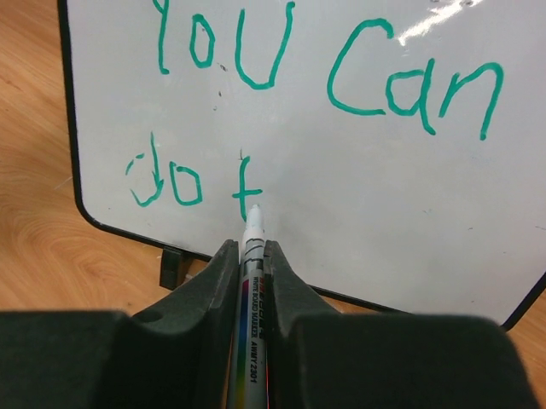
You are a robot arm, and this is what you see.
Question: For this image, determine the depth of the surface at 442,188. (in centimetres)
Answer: 21.4

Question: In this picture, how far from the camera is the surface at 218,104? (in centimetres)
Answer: 21.3

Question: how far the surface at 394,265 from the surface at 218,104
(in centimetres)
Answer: 15.3

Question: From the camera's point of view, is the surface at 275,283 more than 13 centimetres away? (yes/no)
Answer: no

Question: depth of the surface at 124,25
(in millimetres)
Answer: 198

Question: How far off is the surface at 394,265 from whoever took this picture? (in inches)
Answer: 9.6

